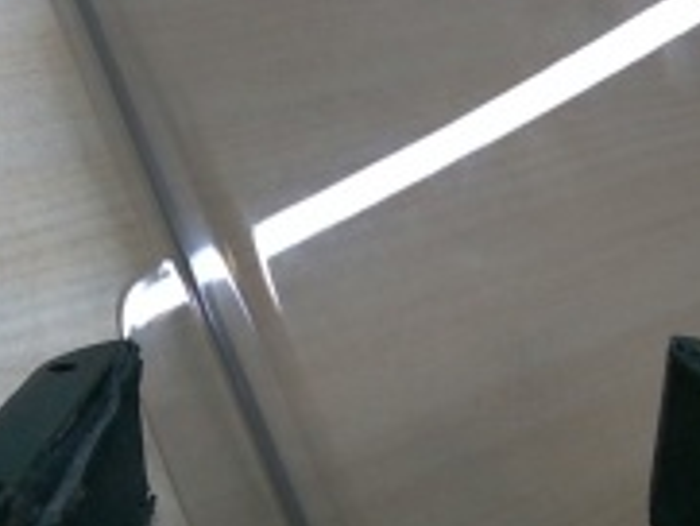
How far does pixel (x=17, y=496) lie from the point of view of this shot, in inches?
Approximately 2.5 in
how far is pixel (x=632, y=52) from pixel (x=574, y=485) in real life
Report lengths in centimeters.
Approximately 10.0 cm
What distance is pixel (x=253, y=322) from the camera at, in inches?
Approximately 5.2 in
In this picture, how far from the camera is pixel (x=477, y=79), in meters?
Approximately 0.175 m
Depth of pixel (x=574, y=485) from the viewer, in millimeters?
Approximately 136 mm
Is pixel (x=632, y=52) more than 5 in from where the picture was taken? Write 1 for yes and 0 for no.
1
